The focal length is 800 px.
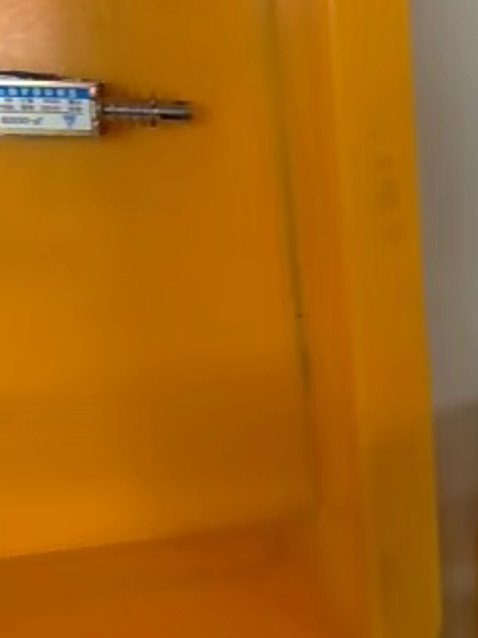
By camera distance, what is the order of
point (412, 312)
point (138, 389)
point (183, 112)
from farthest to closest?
point (138, 389), point (183, 112), point (412, 312)

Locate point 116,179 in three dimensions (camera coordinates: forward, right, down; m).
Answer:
(0.220, -0.033, -0.037)

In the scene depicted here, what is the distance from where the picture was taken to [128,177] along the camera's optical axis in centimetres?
22.0

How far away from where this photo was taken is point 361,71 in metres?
0.151

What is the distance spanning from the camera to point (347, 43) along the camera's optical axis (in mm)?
149

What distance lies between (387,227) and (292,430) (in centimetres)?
10.0

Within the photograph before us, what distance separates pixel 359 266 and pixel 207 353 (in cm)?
8.3

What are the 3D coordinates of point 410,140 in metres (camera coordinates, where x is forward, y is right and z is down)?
(0.154, 0.033, -0.034)

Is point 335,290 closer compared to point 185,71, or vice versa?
point 335,290

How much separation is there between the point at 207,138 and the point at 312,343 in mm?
65

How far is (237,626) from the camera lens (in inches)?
8.28

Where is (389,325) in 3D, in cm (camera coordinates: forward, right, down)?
(16.5, 3.2, 0.1)

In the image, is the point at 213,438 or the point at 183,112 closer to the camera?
the point at 183,112

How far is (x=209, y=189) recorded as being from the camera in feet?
0.727

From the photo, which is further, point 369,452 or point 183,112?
point 183,112

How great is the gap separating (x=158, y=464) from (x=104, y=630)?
0.169 feet

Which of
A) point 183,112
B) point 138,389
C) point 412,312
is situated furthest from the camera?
point 138,389

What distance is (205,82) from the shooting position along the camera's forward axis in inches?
8.40

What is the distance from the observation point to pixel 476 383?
0.243 metres

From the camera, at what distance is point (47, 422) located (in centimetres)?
23.9

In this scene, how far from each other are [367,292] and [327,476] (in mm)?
98

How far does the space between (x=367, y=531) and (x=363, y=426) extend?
28 mm

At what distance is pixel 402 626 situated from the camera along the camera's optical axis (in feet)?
0.614
